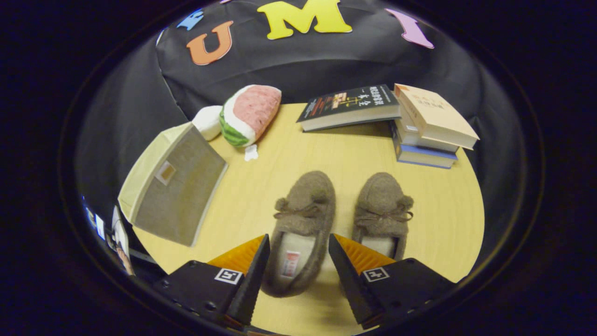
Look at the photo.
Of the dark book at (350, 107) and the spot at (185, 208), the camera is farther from the dark book at (350, 107).
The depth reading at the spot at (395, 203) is 17.0 centimetres.
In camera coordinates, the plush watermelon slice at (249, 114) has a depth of 36.0 centimetres.
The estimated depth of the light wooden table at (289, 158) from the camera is 35.8 centimetres.
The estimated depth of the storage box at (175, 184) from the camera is 21.8 centimetres.
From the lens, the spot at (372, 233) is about 14.9 centimetres away.
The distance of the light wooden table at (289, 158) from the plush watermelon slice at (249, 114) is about 17.8 centimetres.
